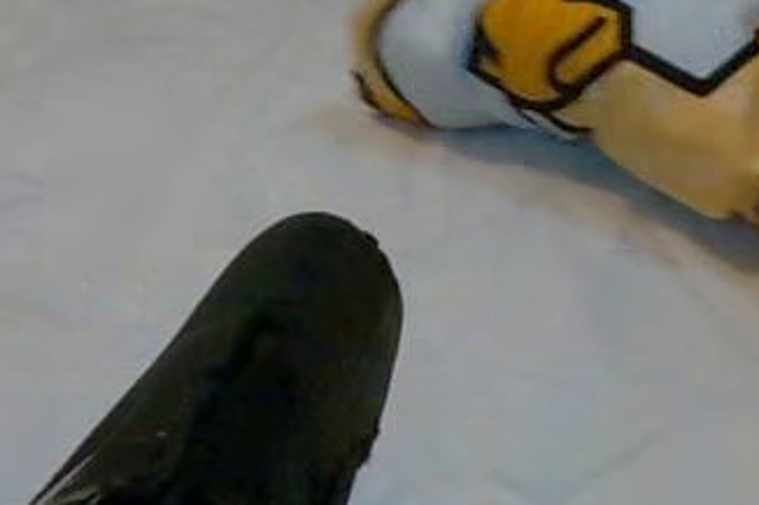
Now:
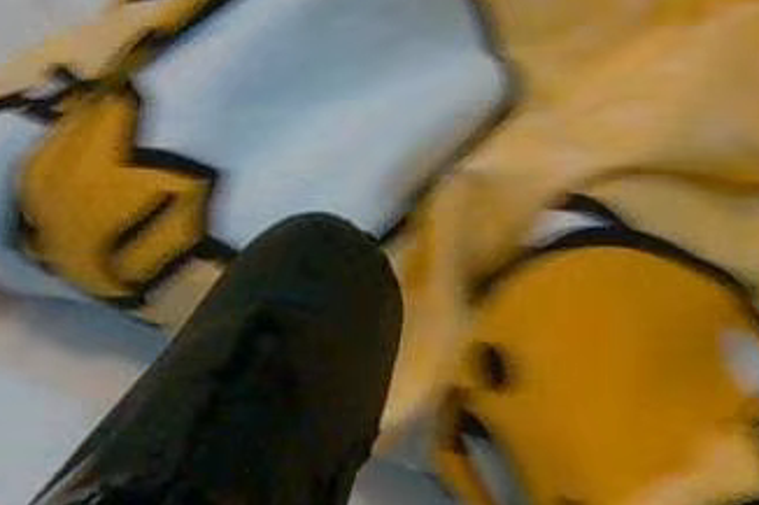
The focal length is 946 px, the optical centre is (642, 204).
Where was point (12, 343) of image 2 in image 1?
[440, 157]
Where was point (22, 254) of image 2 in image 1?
[480, 73]
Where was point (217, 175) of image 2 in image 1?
[629, 8]
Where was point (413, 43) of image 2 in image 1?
out of view
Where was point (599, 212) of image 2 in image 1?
out of view
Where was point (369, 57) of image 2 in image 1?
out of view
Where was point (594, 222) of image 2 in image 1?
out of view
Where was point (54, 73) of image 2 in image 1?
out of view
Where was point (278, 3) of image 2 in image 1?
out of view
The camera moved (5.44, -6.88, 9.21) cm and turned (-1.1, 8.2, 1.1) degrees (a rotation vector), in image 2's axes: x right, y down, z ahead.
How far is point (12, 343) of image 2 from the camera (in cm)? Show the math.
Same point in image 1: (440, 157)
Lens distortion: small
Corrected for the turn = (440, 157) rotated by (1.1, -8.2, -1.1) degrees = (292, 142)
Parallax in x = 292 − 12 = 280 px
Pixels from centre = 292 − 642 = -350 px
Depth = (focal length × move right − pixels from centre × move ahead) / parallax = (946 × 5.44 − (-350) × 9.21) / 280 = (5146.24 − (-3223.5)) / 280 = 8369.74 / 280 = 29.9 cm
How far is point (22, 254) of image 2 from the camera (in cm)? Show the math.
Same point in image 1: (480, 73)
Lens distortion: small
Corrected for the turn = (480, 73) rotated by (1.1, -8.2, -1.1) degrees = (333, 54)
Parallax in x = 333 − 22 = 311 px
Pixels from centre = 333 − 642 = -309 px
Depth = (focal length × move right − pixels from centre × move ahead) / parallax = (946 × 5.44 − (-309) × 9.21) / 311 = (5146.24 − (-2845.89)) / 311 = 7992.13 / 311 = 25.7 cm
